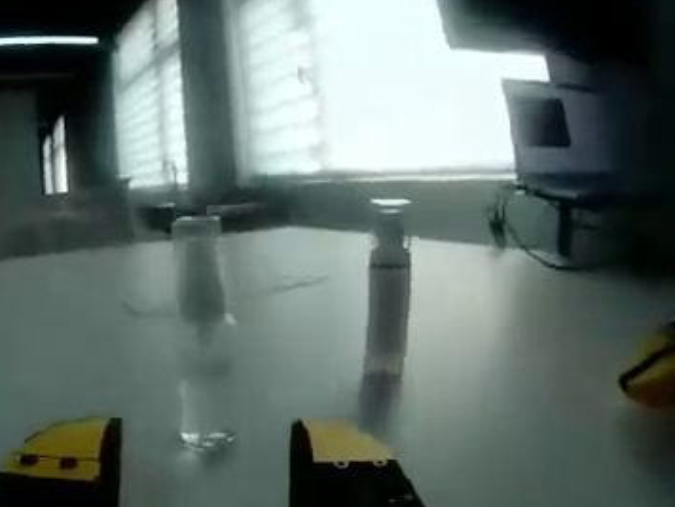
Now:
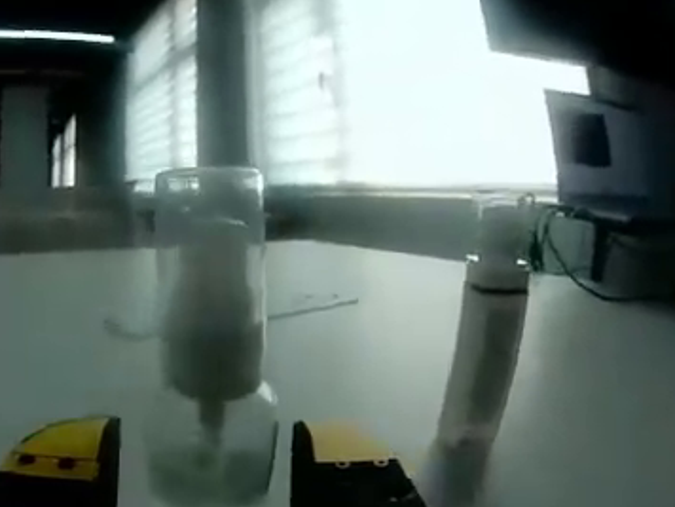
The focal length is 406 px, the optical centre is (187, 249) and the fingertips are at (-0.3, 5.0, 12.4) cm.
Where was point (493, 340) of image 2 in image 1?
[388, 304]
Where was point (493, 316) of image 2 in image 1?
[386, 286]
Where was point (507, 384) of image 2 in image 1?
[402, 335]
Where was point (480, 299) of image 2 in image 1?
[377, 273]
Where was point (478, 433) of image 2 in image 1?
[387, 368]
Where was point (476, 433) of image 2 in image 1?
[386, 368]
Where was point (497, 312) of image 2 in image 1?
[388, 283]
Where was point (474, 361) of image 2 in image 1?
[375, 318]
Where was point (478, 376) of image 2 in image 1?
[378, 329]
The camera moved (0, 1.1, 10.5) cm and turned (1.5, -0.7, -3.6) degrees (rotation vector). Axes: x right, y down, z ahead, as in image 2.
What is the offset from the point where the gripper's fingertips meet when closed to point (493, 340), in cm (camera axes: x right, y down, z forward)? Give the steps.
In image 1: (388, 304)
Lens distortion: too large to triangulate
Depth ~ 13.2 cm
Right of the camera ~ 13.0 cm
Down from the camera ~ 3.9 cm
Offset = (right, down, depth) - fingertips = (13.0, 3.9, 13.2) - (-0.3, 5.0, 12.4) = (13.3, -1.1, 0.8) cm
Would the fingertips close on that exact spot? no
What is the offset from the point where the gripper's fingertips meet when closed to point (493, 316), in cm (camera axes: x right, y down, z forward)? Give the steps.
In image 1: (386, 286)
Lens distortion: too large to triangulate
Depth ~ 13.2 cm
Right of the camera ~ 12.8 cm
Down from the camera ~ 2.8 cm
Offset = (right, down, depth) - fingertips = (12.8, 2.8, 13.2) - (-0.3, 5.0, 12.4) = (13.1, -2.2, 0.8) cm
Would the fingertips close on that exact spot? no
